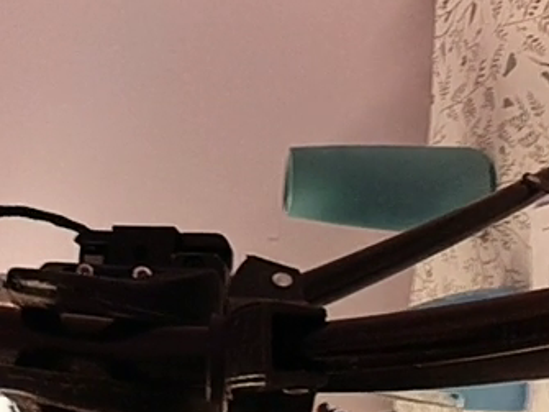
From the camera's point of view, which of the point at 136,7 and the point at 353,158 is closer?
the point at 353,158

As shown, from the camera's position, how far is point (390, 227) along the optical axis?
1.885 ft

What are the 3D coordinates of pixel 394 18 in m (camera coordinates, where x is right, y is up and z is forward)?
(0.183, 0.280, 0.799)

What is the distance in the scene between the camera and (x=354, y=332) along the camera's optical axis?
0.125 m

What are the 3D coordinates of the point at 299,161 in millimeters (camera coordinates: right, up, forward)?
(24, 43, 548)

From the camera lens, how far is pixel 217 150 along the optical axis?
80.0 centimetres

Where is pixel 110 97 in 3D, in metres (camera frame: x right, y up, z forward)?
(-0.237, 0.154, 0.773)

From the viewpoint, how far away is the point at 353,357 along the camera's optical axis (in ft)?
0.404

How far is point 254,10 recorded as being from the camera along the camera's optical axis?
0.778 metres

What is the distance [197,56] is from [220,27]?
55mm

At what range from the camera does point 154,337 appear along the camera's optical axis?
14.3 centimetres

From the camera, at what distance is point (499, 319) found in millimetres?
113

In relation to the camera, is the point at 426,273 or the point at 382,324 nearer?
the point at 382,324

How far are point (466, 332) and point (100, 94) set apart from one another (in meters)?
0.743

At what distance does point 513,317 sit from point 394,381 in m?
0.031

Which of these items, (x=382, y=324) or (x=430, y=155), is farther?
(x=430, y=155)

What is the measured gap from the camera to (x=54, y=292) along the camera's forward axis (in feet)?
0.439

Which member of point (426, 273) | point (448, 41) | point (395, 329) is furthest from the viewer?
point (426, 273)

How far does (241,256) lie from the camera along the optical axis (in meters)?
0.821

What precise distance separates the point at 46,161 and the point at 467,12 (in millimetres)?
616

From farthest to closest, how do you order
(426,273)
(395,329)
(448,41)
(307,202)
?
(426,273)
(448,41)
(307,202)
(395,329)

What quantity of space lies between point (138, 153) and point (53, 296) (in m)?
0.677

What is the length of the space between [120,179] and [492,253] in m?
0.517
